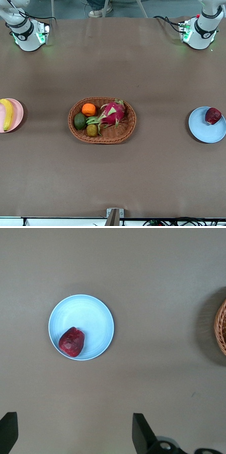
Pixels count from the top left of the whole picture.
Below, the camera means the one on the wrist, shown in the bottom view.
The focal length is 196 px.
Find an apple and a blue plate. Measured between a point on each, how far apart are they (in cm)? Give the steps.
Apple: pixel (72, 341), depth ~ 55.4 cm
Blue plate: pixel (93, 313), depth ~ 60.1 cm
Gap in the image plane ~ 10.8 cm
Depth gap = 60.1 - 55.4 = 4.7 cm
Total distance = sqrt(gap in the image plane**2 + depth gap**2) = sqrt(10.8**2 + 4.7**2) = 11.8 cm
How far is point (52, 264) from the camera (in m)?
0.588
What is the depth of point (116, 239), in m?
0.569
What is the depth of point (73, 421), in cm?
66.2
